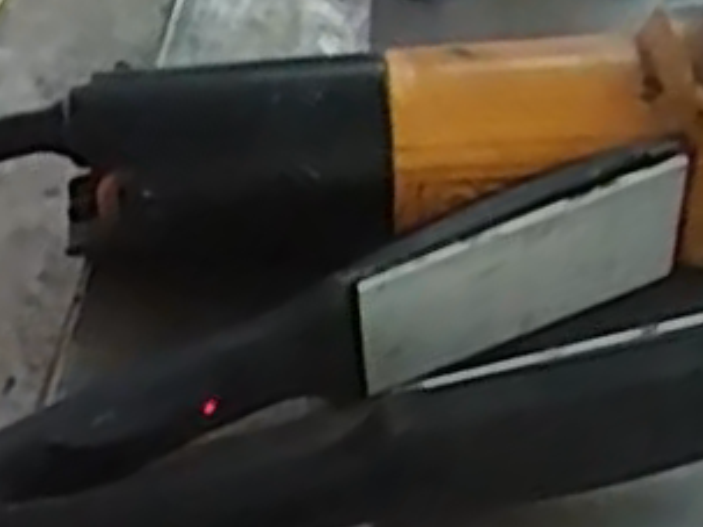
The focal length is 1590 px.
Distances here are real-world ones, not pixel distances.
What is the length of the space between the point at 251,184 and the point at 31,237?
1.12m

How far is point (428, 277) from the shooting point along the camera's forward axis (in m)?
0.43

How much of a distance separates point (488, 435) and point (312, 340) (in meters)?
0.06

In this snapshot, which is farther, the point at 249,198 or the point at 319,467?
the point at 249,198

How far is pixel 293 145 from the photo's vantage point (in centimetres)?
45.8

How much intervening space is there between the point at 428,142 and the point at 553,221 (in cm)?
4.8

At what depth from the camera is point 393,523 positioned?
0.43 meters

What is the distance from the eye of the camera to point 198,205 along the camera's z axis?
464mm

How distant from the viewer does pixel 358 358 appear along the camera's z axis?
449mm

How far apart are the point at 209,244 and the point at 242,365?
0.06 m

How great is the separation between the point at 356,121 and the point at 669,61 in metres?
0.09

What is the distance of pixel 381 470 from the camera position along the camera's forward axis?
40.6 centimetres

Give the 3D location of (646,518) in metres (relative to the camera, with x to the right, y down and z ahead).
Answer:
(0.081, 0.070, 0.439)

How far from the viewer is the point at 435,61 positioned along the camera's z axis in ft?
1.58

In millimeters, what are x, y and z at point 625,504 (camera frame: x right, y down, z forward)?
(75, 67, 439)

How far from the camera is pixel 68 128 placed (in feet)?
1.53

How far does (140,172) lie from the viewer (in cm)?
45.6

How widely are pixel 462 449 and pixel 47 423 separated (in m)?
0.11

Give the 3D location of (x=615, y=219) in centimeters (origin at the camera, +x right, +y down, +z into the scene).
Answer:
(7.5, -1.2, 45.0)
